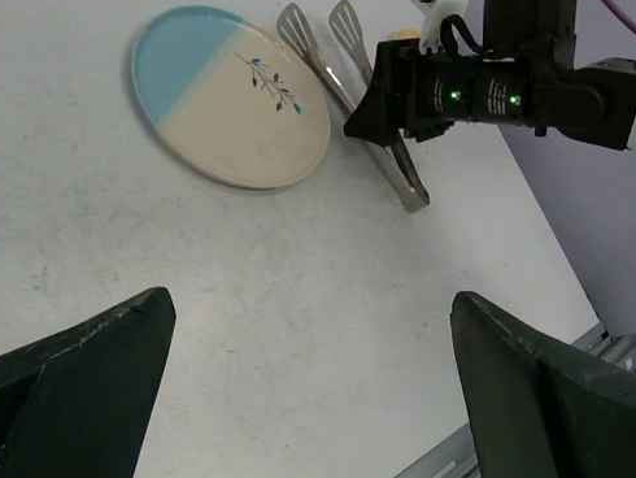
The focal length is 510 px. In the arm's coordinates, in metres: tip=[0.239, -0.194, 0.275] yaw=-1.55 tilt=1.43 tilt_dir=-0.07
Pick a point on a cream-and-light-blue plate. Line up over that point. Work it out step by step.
Cream-and-light-blue plate: pixel (226, 92)
Spot straight below the gripper: (104, 428)
Offset right in the picture ≈ 0.042 m
Offset up in the picture ≈ 0.315 m
Picture right, in the arm's axes = (cos(yaw), sin(yaw)) = (cos(-1.55), sin(-1.55)) = (0.021, -1.000)
Picture up, in the arm's axes = (-sin(yaw), cos(yaw)) = (1.000, 0.021)
Move = offset right × picture right + offset up × picture up = 0.042 × (0.021, -1.000) + 0.315 × (1.000, 0.021) = (0.316, -0.035) m
Goal = tip + move = (0.239, -0.194) + (0.316, -0.035) = (0.555, -0.229) m
Distance to move = √(0.316² + (-0.035)²) = 0.318 m
Lined up to begin with (within 0.02 m)? 0.318 ≥ 0.02, so no
